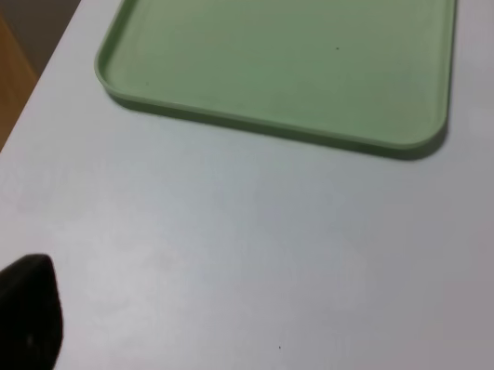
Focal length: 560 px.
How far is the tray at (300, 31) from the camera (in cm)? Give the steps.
Real size ≈ 26.5 cm
Edges: (115, 18), (451, 41)
Size in pixels = √((451 - 115)² + (41 - 18)²) = 337 px
Distance from the camera = focal length × real size / size in pixels = 560 × 26.5 / 337 = 44.0 cm
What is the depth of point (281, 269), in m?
0.356
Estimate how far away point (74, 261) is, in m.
0.360
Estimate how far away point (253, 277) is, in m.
0.353
